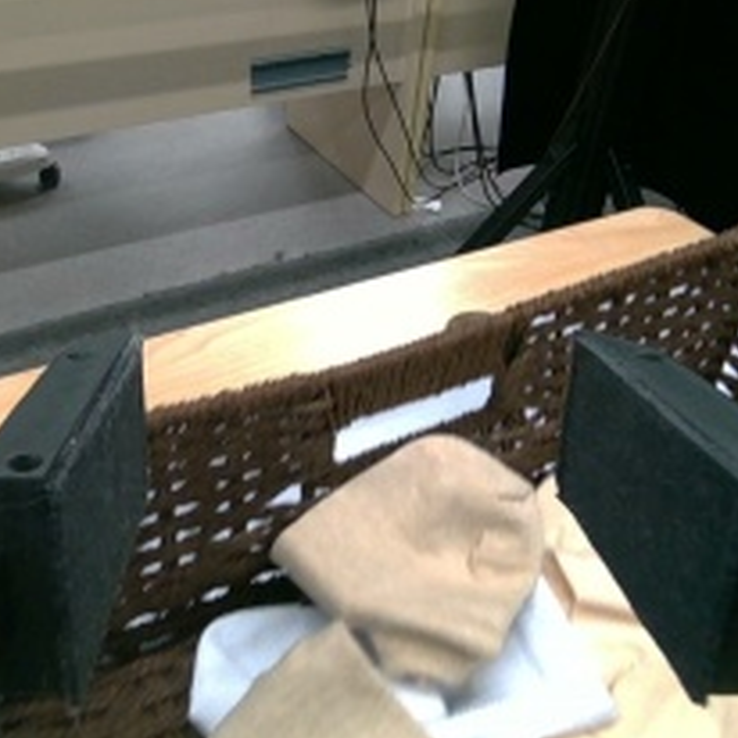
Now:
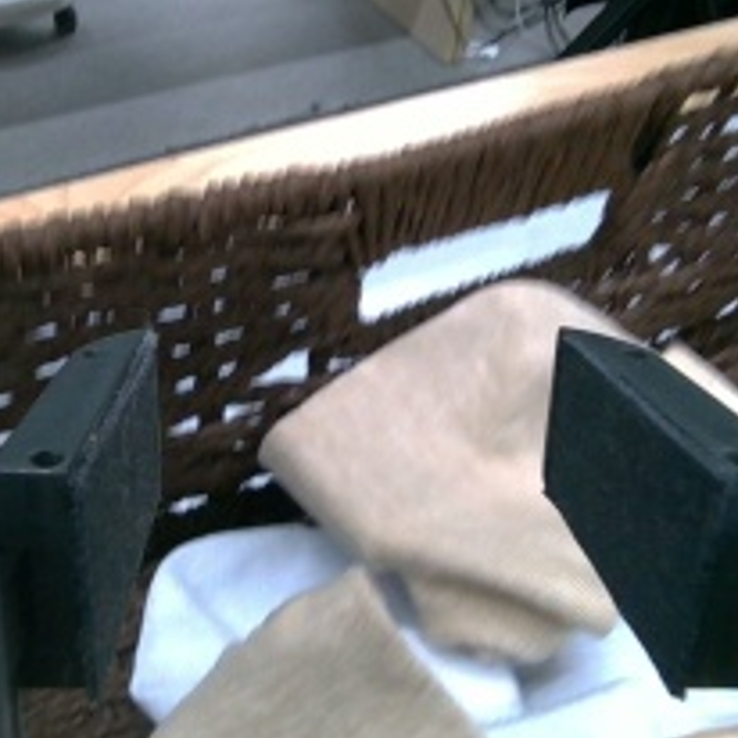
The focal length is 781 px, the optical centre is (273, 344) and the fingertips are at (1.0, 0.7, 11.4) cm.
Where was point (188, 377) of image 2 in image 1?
[224, 502]
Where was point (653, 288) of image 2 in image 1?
[530, 436]
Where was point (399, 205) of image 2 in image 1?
[357, 393]
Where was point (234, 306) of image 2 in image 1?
[256, 456]
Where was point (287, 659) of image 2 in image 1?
[297, 677]
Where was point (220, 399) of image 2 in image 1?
[245, 516]
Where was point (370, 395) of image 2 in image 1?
[342, 512]
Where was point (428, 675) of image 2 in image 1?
[384, 685]
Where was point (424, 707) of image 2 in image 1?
[383, 707]
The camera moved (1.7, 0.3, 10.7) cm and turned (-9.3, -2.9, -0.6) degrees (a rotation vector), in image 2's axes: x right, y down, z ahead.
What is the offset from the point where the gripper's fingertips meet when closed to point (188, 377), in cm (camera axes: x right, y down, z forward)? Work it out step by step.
In image 1: (224, 502)
Lens distortion: small
With the camera's turn undone = (224, 502) rotated by (9.3, 2.9, 0.6) degrees = (263, 373)
Disparity in x = 263 − 188 = 75 px
Pixels from centre = 263 − 273 = -10 px
Depth = (focal length × move right − pixels from centre × move ahead) ÷ disparity = (781 × 1.7 − (-10) × 10.7) ÷ 75 = (1327.7 − (-107)) ÷ 75 = 1434.7 ÷ 75 = 19.1 cm
Right of the camera = (x − centre x) × depth ÷ focal length = (188 − 273) × 19.1 ÷ 781 = -2.1 cm
Down from the camera = (y − centre y) × depth ÷ focal length = (377 − 344) × 19.1 ÷ 781 = 0.8 cm
From the fingertips = (right, down, depth) − fingertips = (-2.1, 0.8, 19.1) − (1.0, 0.7, 11.4) = (-3.1, 0.1, 7.7) cm
Between the fingers? no
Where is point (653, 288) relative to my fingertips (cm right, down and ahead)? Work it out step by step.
In image 1: (530, 436)
Lens distortion: small
With the camera's turn undone = (530, 436) rotated by (9.3, 2.9, 0.6) degrees = (573, 312)
Disparity in x = 573 − 653 = -80 px
Pixels from centre = 573 − 273 = 300 px
Depth = (focal length × move right − pixels from centre × move ahead) ÷ disparity = (781 × 1.7 − 300 × 10.7) ÷ (-80) = (1327.7 − 3210) ÷ (-80) = -1882.3 ÷ (-80) = 23.5 cm
Right of the camera = (x − centre x) × depth ÷ focal length = (653 − 273) × 23.5 ÷ 781 = 11.4 cm
Down from the camera = (y − centre y) × depth ÷ focal length = (288 − 344) × 23.5 ÷ 781 = -1.7 cm
From the fingertips = (right, down, depth) − fingertips = (11.4, -1.7, 23.5) − (1.0, 0.7, 11.4) = (10.4, -2.4, 12.1) cm
Between the fingers? no
